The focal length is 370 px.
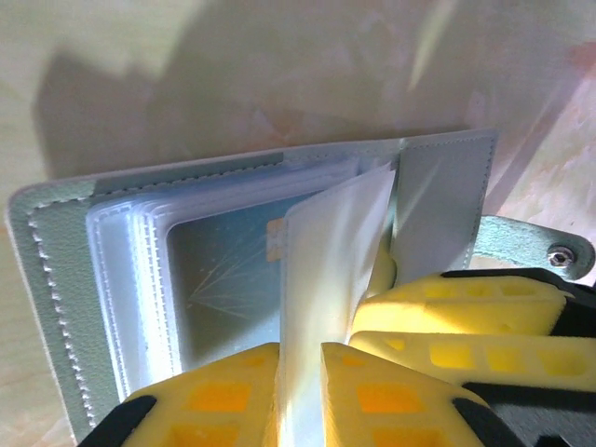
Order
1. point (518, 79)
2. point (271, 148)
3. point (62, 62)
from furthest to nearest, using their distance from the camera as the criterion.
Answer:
point (518, 79) → point (271, 148) → point (62, 62)

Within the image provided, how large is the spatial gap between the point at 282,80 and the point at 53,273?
0.215 ft

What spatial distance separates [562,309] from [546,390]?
4.4 centimetres

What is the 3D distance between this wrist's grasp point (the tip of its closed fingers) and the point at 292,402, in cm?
1.9

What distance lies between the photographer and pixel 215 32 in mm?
76

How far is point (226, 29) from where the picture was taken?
0.255 ft

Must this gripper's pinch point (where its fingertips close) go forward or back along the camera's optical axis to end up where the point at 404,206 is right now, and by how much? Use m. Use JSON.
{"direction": "forward", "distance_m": 0.028}

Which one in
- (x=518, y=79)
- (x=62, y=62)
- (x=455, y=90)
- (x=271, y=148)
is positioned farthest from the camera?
(x=518, y=79)

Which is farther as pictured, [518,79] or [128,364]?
[518,79]

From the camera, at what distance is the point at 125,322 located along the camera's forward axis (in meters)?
0.078

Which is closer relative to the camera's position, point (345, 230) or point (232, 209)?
point (232, 209)

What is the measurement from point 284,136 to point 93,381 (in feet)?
0.248

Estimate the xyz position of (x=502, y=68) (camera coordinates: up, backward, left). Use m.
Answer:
(0.062, -0.144, -0.081)

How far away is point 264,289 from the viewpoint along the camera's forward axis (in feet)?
0.303

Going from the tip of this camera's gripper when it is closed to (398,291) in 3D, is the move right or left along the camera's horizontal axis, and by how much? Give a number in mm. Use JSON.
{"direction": "right", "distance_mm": 34}

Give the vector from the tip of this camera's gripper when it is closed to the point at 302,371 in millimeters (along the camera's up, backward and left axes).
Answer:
(-10, -4, 0)

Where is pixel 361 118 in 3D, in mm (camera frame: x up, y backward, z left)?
(31, -109, -19)

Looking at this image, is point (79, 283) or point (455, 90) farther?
point (455, 90)

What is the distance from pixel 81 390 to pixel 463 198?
0.459 feet

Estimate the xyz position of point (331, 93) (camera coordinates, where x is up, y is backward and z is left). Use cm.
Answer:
(3.5, -10.0, -0.9)

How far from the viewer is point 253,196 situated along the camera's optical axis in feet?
0.268

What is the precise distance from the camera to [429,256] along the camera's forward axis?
0.144 meters

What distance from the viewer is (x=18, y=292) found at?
0.071m

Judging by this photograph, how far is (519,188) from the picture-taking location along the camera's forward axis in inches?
7.55

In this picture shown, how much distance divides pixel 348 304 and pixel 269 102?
0.218 feet

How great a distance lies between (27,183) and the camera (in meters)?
0.066

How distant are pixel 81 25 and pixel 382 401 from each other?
3.33 inches
